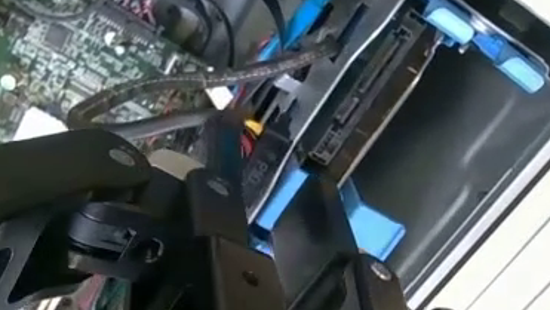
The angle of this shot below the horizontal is 66°.
